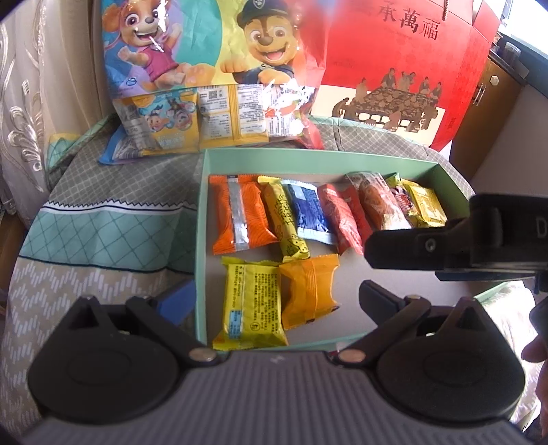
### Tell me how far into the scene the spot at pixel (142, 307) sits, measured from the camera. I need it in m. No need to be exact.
0.08 meters

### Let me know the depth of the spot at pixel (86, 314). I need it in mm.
73 millimeters

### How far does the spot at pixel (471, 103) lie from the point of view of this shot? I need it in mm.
757 millimeters

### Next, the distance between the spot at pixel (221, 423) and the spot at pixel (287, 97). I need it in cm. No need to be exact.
40 centimeters

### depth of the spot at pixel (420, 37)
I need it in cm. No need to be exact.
35 centimeters

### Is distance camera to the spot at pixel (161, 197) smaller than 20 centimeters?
no

